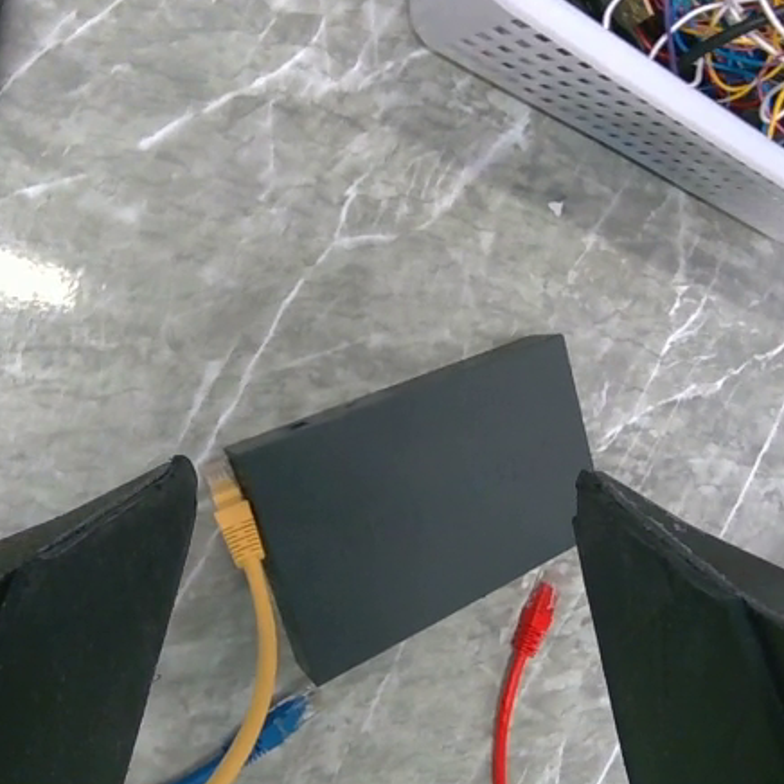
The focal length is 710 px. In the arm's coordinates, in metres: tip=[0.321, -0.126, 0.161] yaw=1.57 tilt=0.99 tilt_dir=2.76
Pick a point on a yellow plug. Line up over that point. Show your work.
Yellow plug: at (234, 520)
Where the gripper would land: (212, 442)
Gap right in the image ≈ 0.002 m
Gap up in the image ≈ -0.028 m
Image right, in the arm's axes = (cos(yaw), sin(yaw)) = (cos(1.57), sin(1.57)) = (0.001, 1.000)
Image up, in the arm's axes = (-sin(yaw), cos(yaw)) = (-1.000, 0.001)
Move = gap right × image right + gap up × image up = 0.002 × (0.001, 1.000) + (-0.028) × (-1.000, 0.001) = (0.028, 0.002) m
New position = tip + move = (0.321, -0.126) + (0.028, 0.002) = (0.349, -0.124) m
Distance to move = √(0.028² + 0.002²) = 0.028 m
Lined up before the move (within 0.02 m)? 0.028 ≥ 0.02, so no
